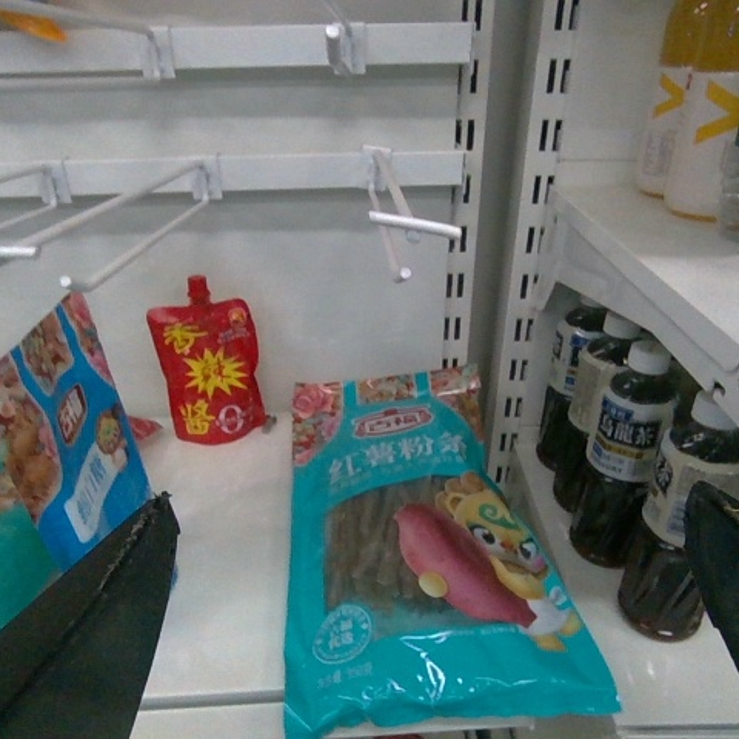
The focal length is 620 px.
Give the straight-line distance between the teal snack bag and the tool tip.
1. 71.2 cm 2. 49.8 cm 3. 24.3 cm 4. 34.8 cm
4
